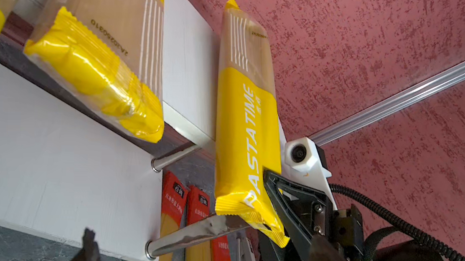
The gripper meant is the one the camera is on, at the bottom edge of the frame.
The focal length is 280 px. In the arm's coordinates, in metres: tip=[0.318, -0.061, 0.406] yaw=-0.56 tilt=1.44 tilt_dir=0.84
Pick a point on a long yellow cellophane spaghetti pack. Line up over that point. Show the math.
Long yellow cellophane spaghetti pack: pixel (248, 137)
Where the gripper would land: below the image
Error right in the image ~ 0.093 m
Error up in the image ~ 0.130 m
Image right, in the arm's axes = (cos(yaw), sin(yaw)) = (cos(-0.56), sin(-0.56)) = (0.847, -0.531)
Image up, in the arm's axes = (-sin(yaw), cos(yaw)) = (0.531, 0.847)
Move = error right * image right + error up * image up = 0.093 * (0.847, -0.531) + 0.130 * (0.531, 0.847) = (0.148, 0.061) m
Goal = tip + move = (0.318, -0.061) + (0.148, 0.061) = (0.466, 0.000) m
Length of the move = sqrt(0.148**2 + 0.061**2) = 0.160 m
Lined up before the move (within 0.02 m)? 0.160 >= 0.02, so no
